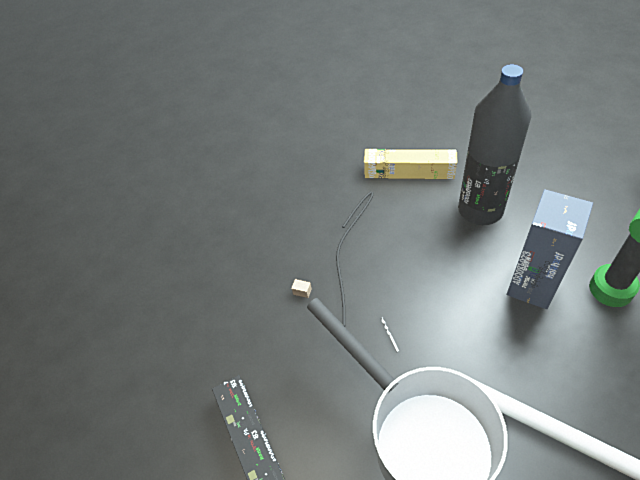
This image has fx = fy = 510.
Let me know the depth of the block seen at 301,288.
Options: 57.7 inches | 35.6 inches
35.6 inches
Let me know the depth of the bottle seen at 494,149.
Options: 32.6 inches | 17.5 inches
32.6 inches
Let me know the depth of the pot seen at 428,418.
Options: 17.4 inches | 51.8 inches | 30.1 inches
30.1 inches
